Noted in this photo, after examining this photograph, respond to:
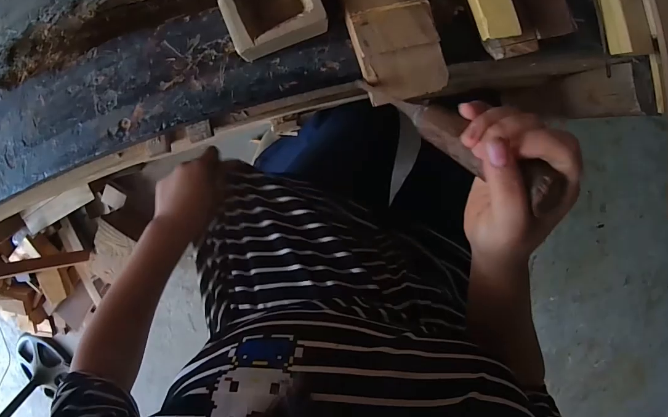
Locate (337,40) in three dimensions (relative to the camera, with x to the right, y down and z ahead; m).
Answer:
(0.006, -0.192, 0.402)

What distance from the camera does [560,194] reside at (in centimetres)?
19.8

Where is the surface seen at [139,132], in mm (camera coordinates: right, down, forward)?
(-237, -97, 414)

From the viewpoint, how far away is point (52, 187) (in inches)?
19.84

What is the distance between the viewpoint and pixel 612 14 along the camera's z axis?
0.36 meters

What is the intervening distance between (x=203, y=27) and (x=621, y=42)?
1.782 ft

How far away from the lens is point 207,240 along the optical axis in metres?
0.46

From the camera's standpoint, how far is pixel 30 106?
395mm

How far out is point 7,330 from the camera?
121.0 centimetres

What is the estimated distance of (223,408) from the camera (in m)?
0.18

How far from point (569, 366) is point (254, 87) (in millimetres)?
1742

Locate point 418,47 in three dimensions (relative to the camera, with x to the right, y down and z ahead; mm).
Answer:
(90, -171, 368)

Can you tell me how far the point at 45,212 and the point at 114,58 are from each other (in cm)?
92.8

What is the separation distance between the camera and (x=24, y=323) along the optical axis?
1.05 m

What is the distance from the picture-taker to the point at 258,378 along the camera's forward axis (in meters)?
0.19

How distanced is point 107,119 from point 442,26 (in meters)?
0.43

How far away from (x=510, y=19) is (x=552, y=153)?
242 millimetres
